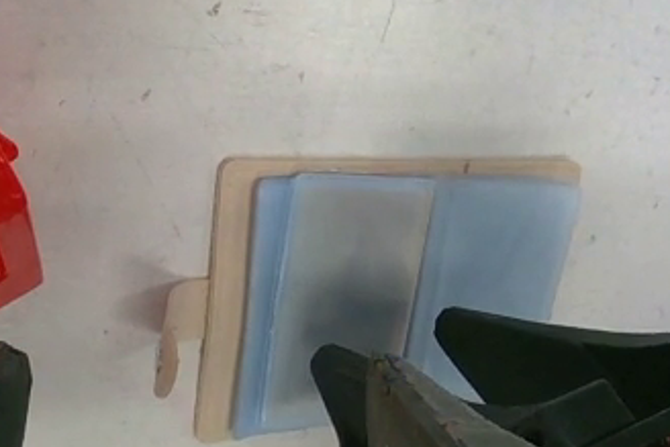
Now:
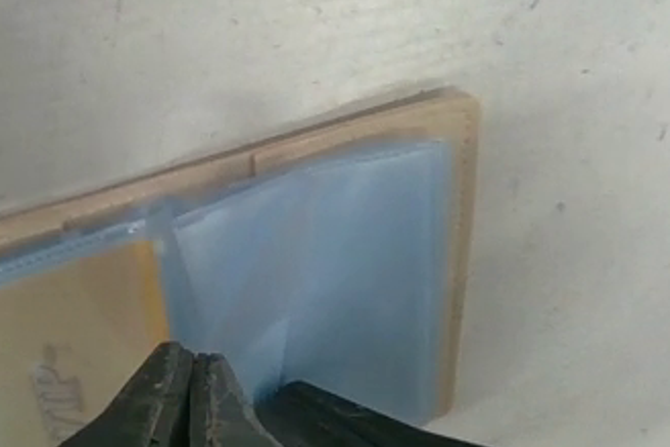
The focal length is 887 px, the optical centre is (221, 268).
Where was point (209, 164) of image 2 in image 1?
[407, 146]
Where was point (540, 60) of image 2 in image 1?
[589, 131]
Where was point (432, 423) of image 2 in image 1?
hidden
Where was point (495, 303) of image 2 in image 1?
[549, 301]
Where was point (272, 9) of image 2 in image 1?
[455, 60]
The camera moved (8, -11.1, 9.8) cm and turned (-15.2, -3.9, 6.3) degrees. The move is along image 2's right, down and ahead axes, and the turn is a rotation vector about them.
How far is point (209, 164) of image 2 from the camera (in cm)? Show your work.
Same point in image 1: (407, 146)
Lens distortion: small
Without the rotation = (407, 146) rotated by (15.2, 3.9, -6.3) degrees = (459, -139)
Parallax in y = -139 − 164 = -303 px
Pixels from centre = -139 − 268 = -407 px
Depth = (focal length × move down − pixels from centre × move ahead) ÷ parallax = (887 × (-11.1) − (-407) × 9.8) ÷ (-303) = (-9845.7 − (-3988.6)) ÷ (-303) = -5857.1 ÷ (-303) = 19.3 cm
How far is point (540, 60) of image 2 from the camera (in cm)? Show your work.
Same point in image 1: (589, 131)
Lens distortion: small
Without the rotation = (589, 131) rotated by (15.2, 3.9, -6.3) degrees = (666, -185)
Parallax in y = -185 − 60 = -245 px
Pixels from centre = -185 − 268 = -453 px
Depth = (focal length × move down − pixels from centre × move ahead) ÷ parallax = (887 × (-11.1) − (-453) × 9.8) ÷ (-245) = (-9845.7 − (-4439.4)) ÷ (-245) = -5406.3 ÷ (-245) = 22.1 cm
